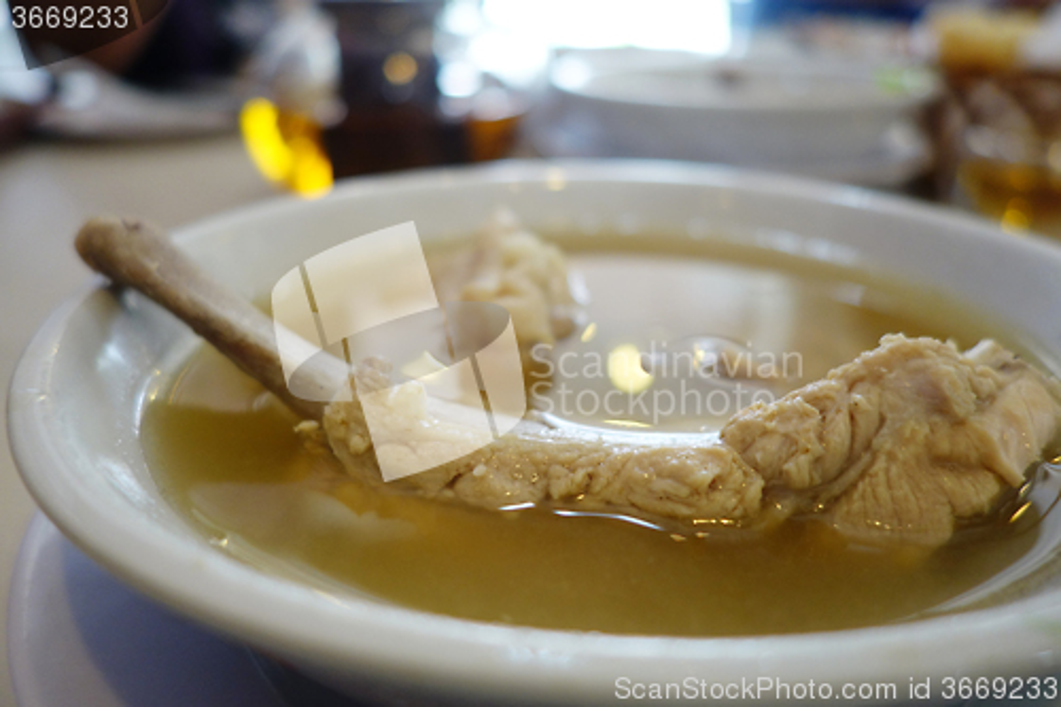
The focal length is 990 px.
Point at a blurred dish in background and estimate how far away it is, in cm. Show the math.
Pixel: (741, 115)
Opposite edges: (546, 102), (915, 128)
Size in pixels = sqrt((915 - 546)**2 + (128 - 102)**2) = 370 px
True size ~ 15.5 cm
Distance from the camera = focal length * true size / size in pixels = 990 * 15.5 / 370 = 41.5 cm
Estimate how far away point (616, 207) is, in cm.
34.3
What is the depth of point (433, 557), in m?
0.20
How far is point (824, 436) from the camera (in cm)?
20.6
